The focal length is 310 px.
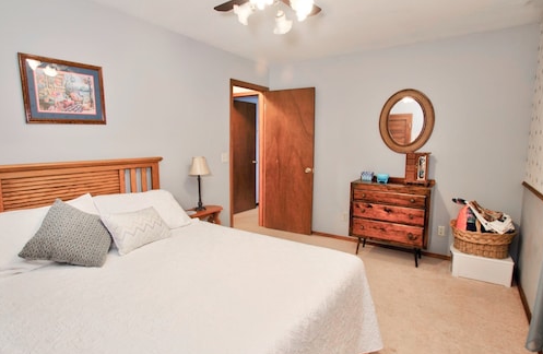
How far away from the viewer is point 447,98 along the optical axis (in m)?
3.30

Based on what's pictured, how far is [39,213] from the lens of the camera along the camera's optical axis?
5.97ft

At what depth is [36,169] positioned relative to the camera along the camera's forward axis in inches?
78.2

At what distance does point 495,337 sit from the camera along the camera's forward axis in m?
2.16

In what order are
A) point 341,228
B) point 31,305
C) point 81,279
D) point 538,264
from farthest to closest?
point 341,228
point 538,264
point 81,279
point 31,305

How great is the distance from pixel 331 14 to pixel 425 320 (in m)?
2.48

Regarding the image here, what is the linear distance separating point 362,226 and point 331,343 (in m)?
2.15

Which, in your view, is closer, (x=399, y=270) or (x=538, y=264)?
(x=538, y=264)

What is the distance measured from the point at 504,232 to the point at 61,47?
12.8 ft

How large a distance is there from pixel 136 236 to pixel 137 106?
1.23 meters

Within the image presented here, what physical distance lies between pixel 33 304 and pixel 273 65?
380 cm

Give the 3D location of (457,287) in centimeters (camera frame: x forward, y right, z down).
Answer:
(282, 164, 98)

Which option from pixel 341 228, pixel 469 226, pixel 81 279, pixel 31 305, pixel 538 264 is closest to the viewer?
pixel 31 305

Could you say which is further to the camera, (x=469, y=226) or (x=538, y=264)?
(x=469, y=226)

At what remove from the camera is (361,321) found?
175 centimetres

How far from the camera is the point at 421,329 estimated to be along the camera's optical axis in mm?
2235

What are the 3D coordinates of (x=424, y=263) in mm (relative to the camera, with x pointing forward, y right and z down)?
(3351, 1615, 920)

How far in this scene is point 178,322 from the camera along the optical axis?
3.90ft

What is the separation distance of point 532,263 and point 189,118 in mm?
3169

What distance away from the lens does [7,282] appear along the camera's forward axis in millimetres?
1488

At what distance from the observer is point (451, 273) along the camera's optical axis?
3079 mm

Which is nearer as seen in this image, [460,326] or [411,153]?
[460,326]

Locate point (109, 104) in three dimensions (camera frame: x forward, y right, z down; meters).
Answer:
(2.42, -1.31, -0.59)
